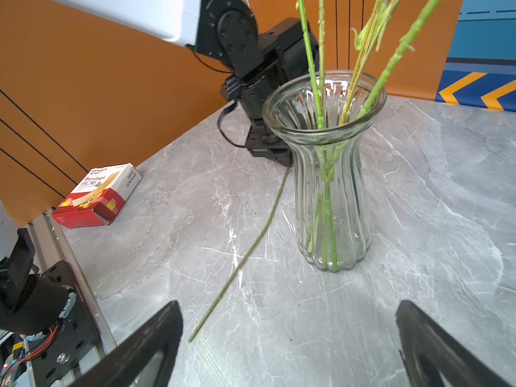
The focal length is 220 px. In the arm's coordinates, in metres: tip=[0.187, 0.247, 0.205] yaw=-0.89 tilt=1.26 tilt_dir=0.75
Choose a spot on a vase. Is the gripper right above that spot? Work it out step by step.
Vase: pixel (333, 227)
Going straight down, the gripper lands at: (324, 373)
Error right in the picture ≈ 0.031 m
Error up in the picture ≈ 0.105 m
Picture right, in the arm's axes = (cos(yaw), sin(yaw)) = (cos(-0.89), sin(-0.89)) = (0.629, -0.777)
Picture up, in the arm's axes = (-sin(yaw), cos(yaw)) = (0.777, 0.629)
Move = error right × picture right + error up × picture up = 0.031 × (0.629, -0.777) + 0.105 × (0.777, 0.629) = (0.101, 0.042) m
Goal = tip + move = (0.187, 0.247) + (0.101, 0.042) = (0.288, 0.289) m
Distance to move = √(0.101² + 0.042²) = 0.109 m
Lined up (within 0.02 m)? 0.109 ≥ 0.02, so no
